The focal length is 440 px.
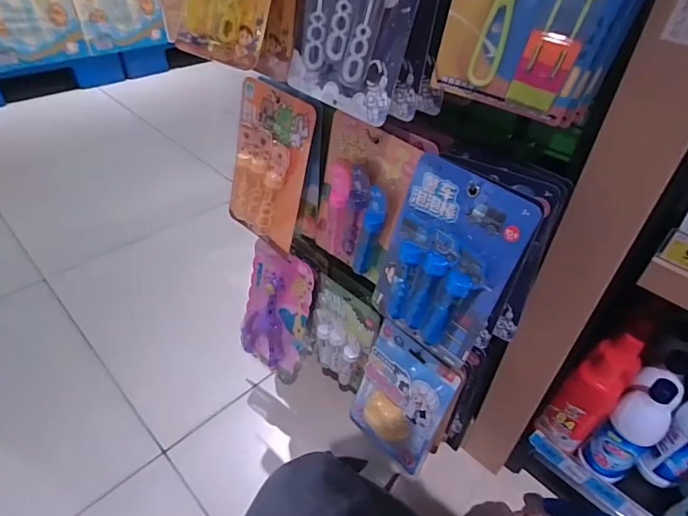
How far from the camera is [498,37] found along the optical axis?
371 mm

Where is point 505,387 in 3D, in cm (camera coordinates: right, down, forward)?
(26.5, 21.2, 70.8)

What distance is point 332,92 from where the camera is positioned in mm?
438

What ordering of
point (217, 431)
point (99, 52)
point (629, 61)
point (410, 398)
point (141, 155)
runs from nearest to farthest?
point (629, 61) < point (410, 398) < point (217, 431) < point (141, 155) < point (99, 52)

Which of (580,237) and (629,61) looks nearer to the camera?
(629,61)

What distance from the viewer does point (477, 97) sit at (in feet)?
1.35

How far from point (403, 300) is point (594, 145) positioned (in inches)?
9.90

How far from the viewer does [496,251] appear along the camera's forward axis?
0.43 meters

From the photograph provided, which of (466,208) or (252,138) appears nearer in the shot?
(466,208)

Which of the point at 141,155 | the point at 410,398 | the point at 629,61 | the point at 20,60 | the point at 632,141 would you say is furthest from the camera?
the point at 20,60

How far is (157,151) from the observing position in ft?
5.28

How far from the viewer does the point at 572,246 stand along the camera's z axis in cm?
50.2

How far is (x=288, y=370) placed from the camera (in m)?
0.81

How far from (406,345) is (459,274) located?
8.06 inches

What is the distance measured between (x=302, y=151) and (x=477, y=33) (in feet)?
0.85

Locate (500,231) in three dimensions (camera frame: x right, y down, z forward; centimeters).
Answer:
(15.1, -2.5, 41.7)

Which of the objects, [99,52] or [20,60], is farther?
[99,52]

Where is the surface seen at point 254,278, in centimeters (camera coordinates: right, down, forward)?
(-16.3, 3.8, 80.9)

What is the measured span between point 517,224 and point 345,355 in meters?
0.40

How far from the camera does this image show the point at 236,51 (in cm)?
46.3

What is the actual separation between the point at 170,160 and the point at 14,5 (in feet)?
2.91

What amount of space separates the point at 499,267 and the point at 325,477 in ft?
0.99

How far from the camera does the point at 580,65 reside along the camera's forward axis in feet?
1.18
